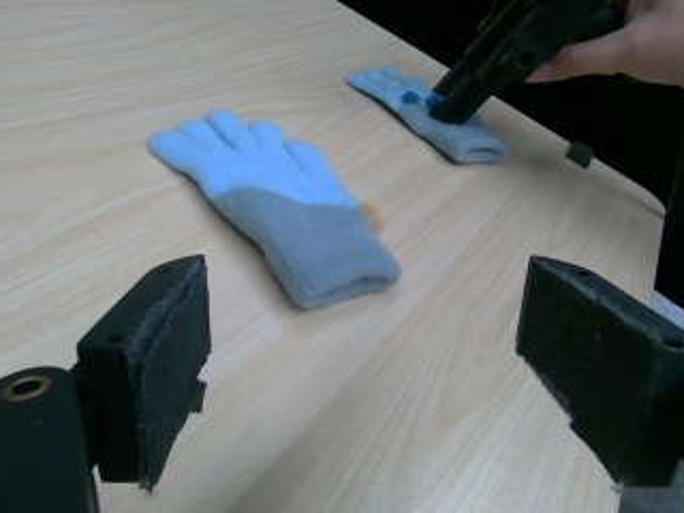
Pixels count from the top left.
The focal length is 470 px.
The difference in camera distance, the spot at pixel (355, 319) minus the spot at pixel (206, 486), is 6.4 centimetres.
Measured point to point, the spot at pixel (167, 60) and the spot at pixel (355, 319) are 21.3 centimetres apart.
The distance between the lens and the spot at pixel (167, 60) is 29.0 centimetres.
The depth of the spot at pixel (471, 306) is 22.7 centimetres.
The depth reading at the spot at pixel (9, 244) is 16.2 centimetres.
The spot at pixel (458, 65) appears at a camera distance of 34.3 centimetres.
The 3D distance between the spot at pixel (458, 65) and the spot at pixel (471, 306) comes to 20.3 centimetres.
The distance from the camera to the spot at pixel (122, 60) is 27.1 centimetres.
